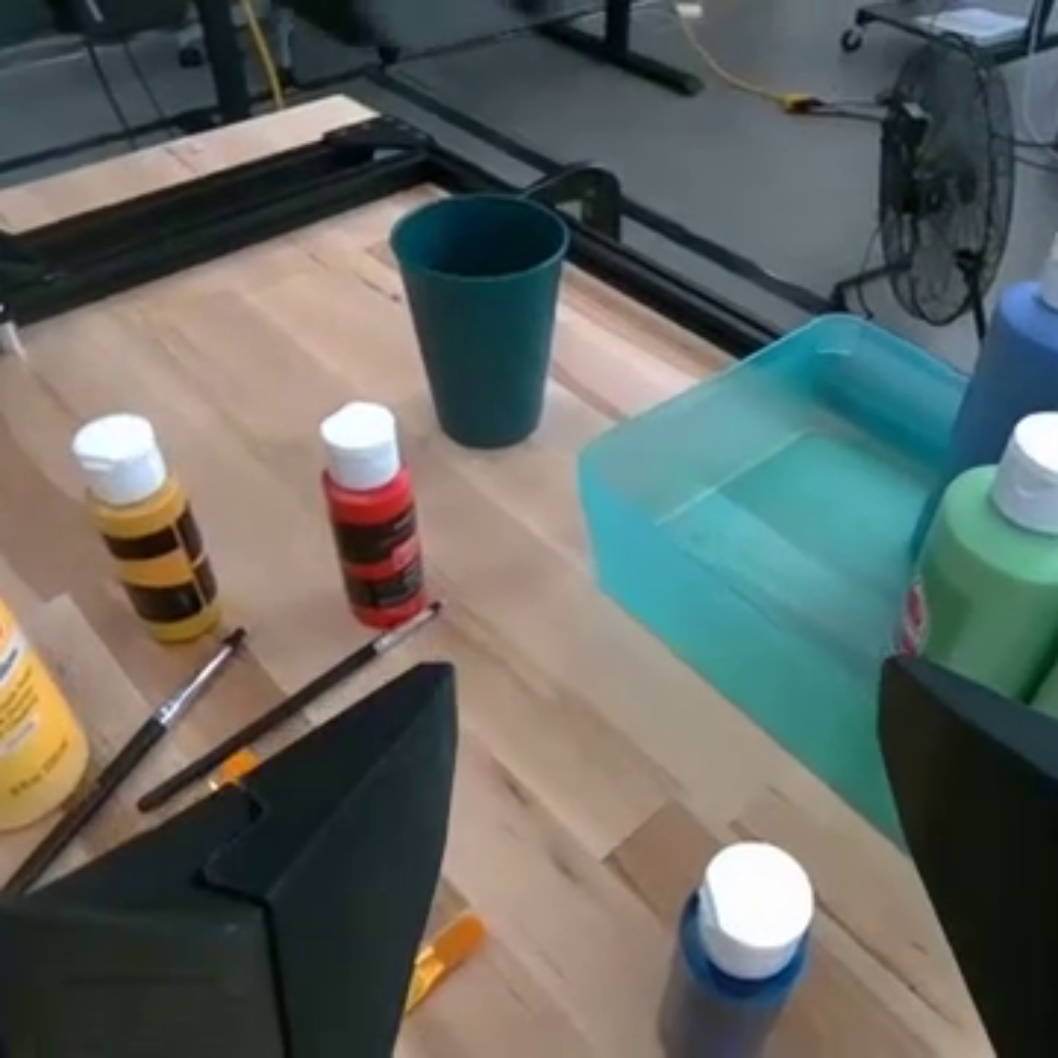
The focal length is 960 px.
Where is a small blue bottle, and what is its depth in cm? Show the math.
Location: (747, 912)
Opposite edges: (681, 942), (802, 968)
Apparent span = sqrt((802 - 681)^2 + (968 - 942)^2) = 124 px
Real span ≈ 3.1 cm
Depth = focal length * real span / apparent span = 960 * 3.1 / 124 = 24.0 cm
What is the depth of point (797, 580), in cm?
43.8
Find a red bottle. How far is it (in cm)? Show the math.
Location: (362, 483)
Opposite edges: (329, 522), (413, 508)
Apparent span = sqrt((413 - 329)^2 + (522 - 508)^2) = 85 px
Real span ≈ 3.3 cm
Depth = focal length * real span / apparent span = 960 * 3.3 / 85 = 37.3 cm
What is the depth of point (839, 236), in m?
2.45
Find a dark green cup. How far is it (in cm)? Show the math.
Location: (480, 245)
Opposite edges: (468, 195), (531, 431)
Apparent span = sqrt((531 - 468)^2 + (431 - 195)^2) = 244 px
Real span ≈ 12.0 cm
Depth = focal length * real span / apparent span = 960 * 12.0 / 244 = 47.2 cm
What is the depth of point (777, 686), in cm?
35.5
